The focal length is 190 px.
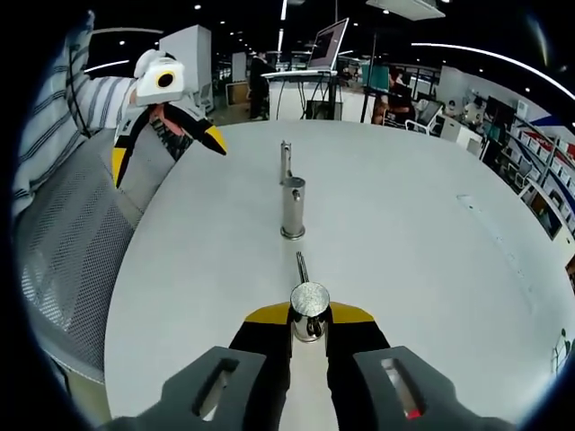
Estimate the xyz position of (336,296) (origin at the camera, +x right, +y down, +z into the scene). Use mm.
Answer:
(32, 67, 156)

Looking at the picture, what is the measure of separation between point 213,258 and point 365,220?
0.18 m

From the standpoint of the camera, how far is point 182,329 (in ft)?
0.40

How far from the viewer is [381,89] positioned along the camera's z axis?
137.0cm

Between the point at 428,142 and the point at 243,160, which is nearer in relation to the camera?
the point at 243,160

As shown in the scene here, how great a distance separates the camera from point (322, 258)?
18.5 cm

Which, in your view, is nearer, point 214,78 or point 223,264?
point 223,264

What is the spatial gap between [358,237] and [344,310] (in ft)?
0.40

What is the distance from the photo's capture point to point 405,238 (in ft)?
0.68

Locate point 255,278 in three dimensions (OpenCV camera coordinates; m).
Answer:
(-0.040, 0.053, 0.166)

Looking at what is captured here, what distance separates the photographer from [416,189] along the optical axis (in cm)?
29.0

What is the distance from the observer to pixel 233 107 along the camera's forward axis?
4183 millimetres

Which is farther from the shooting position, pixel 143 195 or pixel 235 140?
pixel 235 140

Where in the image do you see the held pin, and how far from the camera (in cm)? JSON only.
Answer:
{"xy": [309, 307], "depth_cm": 9.8}

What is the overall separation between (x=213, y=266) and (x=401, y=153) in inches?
18.75

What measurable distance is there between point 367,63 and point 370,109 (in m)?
0.59

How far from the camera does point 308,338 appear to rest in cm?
12.1

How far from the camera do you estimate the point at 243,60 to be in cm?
342.9
